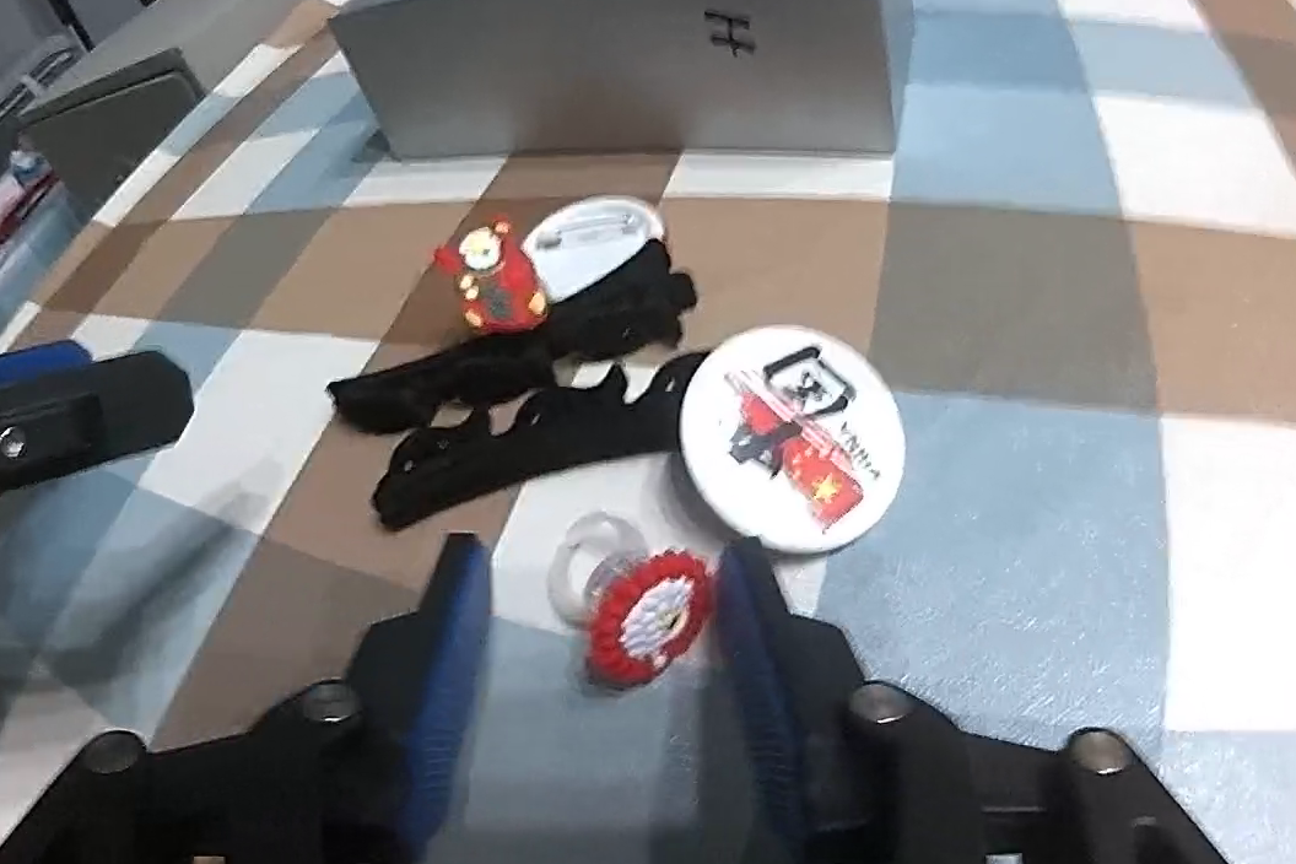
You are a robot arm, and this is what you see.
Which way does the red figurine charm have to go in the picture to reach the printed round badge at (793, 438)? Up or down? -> down
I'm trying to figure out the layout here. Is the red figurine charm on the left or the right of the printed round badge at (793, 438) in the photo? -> left
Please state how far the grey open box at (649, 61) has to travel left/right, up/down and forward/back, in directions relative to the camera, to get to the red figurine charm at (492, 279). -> 1.5 in left; 2.6 in down; 1.5 in back
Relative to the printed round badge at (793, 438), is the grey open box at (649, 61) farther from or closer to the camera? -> farther
